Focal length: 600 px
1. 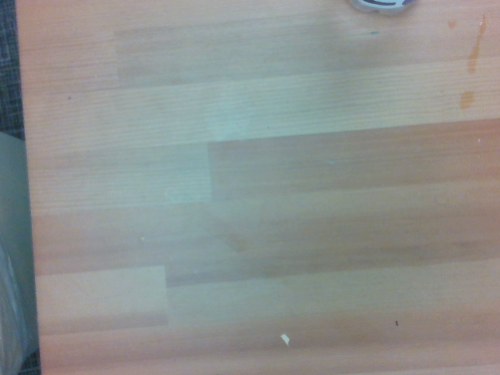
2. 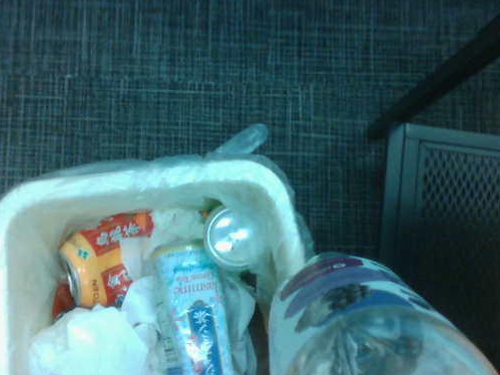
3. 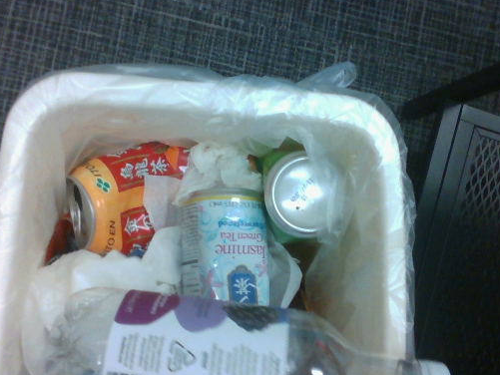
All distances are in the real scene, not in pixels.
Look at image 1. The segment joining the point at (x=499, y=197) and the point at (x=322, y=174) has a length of 12.2 centimetres.
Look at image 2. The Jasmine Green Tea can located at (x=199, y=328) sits 49.8 centimetres from the camera.
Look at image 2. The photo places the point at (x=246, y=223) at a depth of 48.6 centimetres.
